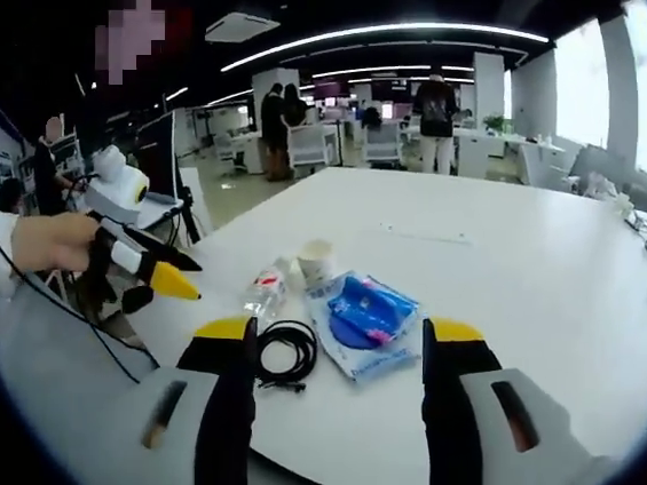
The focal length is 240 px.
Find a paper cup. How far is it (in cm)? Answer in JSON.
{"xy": [316, 259], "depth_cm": 41.7}
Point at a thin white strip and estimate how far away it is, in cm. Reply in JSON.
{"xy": [412, 26], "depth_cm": 302.6}
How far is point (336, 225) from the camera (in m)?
0.70
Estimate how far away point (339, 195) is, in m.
0.93
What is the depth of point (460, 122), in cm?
438.2
